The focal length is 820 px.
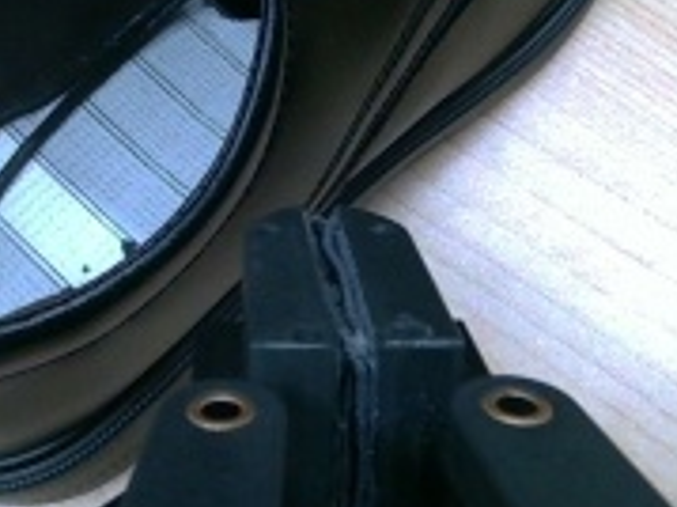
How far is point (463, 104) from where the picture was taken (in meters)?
0.18

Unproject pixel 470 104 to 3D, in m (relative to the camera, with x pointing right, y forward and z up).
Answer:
(0.029, 0.186, 0.034)

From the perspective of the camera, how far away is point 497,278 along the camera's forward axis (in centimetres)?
19.4

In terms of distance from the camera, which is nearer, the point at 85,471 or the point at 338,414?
the point at 338,414

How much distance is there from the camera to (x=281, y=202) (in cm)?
13.3

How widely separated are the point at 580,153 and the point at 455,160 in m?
0.03

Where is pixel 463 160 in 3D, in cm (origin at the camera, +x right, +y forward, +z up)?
(2.9, 20.1, 2.3)

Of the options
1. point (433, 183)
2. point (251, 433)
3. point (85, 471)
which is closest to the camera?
point (251, 433)

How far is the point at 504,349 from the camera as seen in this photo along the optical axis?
19.0 cm

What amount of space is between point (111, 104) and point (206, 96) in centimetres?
2.1

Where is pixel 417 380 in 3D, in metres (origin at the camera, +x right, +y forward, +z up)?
(0.007, 0.080, -0.012)

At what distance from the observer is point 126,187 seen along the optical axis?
0.560 ft

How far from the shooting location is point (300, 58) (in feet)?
0.39

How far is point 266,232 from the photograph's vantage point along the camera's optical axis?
0.11 meters

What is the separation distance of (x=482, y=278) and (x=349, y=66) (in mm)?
79

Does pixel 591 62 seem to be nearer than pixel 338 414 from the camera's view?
No

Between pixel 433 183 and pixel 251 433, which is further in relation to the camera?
pixel 433 183

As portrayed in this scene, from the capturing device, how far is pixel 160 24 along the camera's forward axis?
0.18m

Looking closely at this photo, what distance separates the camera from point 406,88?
0.495 feet

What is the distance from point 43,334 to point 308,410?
4.5 centimetres

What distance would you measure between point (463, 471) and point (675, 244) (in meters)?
0.14

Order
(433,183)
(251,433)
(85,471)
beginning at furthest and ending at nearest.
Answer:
(433,183), (85,471), (251,433)

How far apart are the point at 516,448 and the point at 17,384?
2.97 inches
